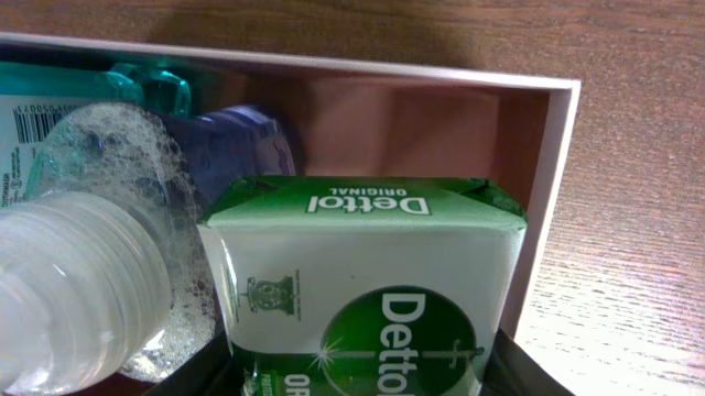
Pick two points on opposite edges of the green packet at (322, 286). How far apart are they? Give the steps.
True size ≈ 5.0 cm
Edge pixels: (217, 286), (508, 286)
Size in the image = 508 - 217 = 291 px
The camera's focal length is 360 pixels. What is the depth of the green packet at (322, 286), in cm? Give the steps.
Distance = focal length × true size / size in the image = 360 × 5.0 / 291 = 6.2 cm
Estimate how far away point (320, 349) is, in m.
0.064
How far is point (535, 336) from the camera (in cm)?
18.6
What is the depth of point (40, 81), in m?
0.119
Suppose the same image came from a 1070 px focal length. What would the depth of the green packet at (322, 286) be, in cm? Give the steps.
Distance = focal length × true size / size in the image = 1070 × 5.0 / 291 = 18.4 cm
